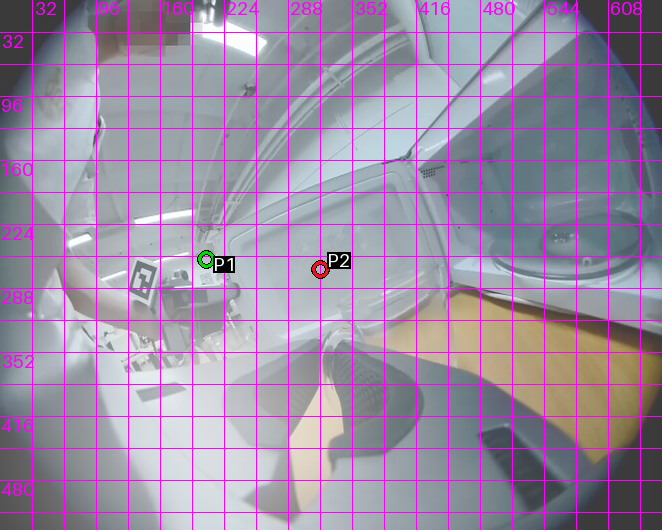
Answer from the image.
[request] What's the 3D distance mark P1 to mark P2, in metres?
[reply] 5.54
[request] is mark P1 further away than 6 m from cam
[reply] no
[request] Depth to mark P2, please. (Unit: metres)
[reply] 0.23
